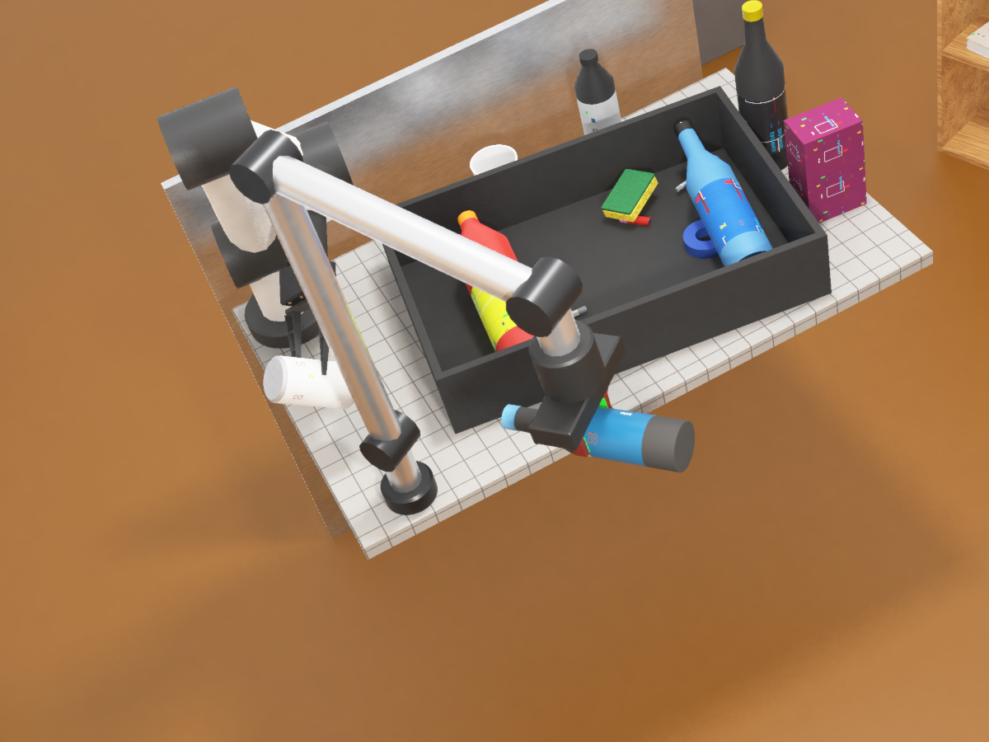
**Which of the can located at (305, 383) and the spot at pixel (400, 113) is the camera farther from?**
spot at pixel (400, 113)

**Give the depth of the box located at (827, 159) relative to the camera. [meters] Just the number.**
2.35

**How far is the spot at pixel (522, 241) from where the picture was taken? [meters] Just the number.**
2.55

